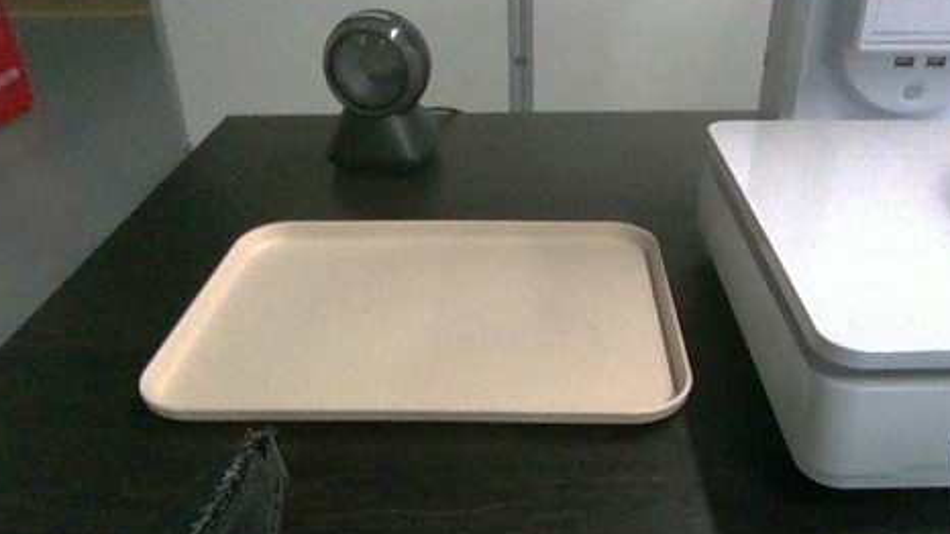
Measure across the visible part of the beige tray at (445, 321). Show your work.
Physical size ≈ 30.5 cm
Endpoints: (183, 319), (678, 323)
Size in the image = √((678 - 183)² + (323 - 319)²) = 495 px
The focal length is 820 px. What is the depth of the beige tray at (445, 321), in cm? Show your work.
Depth = focal length × physical size / size in the image = 820 × 30.5 / 495 = 50.5 cm
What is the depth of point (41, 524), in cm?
37.3
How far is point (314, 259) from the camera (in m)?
0.588
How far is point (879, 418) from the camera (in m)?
0.350
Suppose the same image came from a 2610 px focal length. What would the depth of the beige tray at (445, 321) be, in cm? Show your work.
Depth = focal length × physical size / size in the image = 2610 × 30.5 / 495 = 160.8 cm
